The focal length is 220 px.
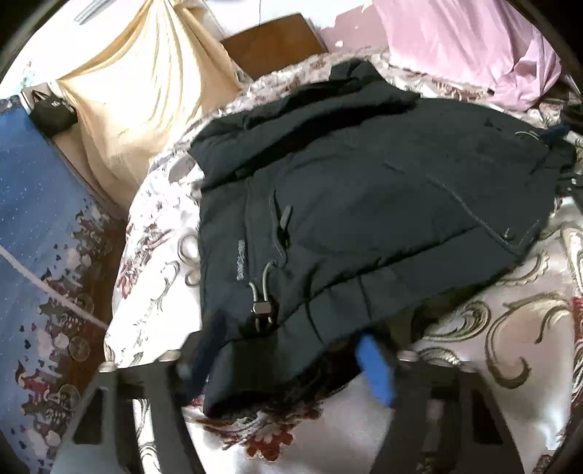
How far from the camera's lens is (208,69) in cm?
107.2

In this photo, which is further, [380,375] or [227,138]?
[227,138]

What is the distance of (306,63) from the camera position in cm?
114.3

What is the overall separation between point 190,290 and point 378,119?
36.0cm

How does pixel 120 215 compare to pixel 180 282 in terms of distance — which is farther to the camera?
pixel 120 215

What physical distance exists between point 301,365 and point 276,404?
3.3cm

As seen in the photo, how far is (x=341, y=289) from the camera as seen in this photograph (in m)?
0.11

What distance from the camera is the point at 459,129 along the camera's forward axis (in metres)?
0.19

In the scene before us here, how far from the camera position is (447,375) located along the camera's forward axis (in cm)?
5.5

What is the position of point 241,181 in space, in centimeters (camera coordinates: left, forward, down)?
(7.5, 33.2, -11.3)

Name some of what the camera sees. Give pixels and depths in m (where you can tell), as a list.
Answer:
- patterned satin bedspread (510, 328)
- cream cloth (145, 91): 0.925 m
- black padded jacket (364, 189)
- brown wooden board (273, 47)
- grey drawcord toggle (261, 308): 0.137 m

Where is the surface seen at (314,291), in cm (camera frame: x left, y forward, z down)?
(-1.6, 13.8, 2.3)

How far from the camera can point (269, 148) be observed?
316 mm

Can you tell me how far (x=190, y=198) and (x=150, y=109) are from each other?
1157 millimetres

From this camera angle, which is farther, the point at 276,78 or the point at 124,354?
the point at 276,78

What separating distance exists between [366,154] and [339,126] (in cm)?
10.6

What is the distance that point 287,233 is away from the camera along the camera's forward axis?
7.53 inches

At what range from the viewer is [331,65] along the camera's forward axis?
0.83 m
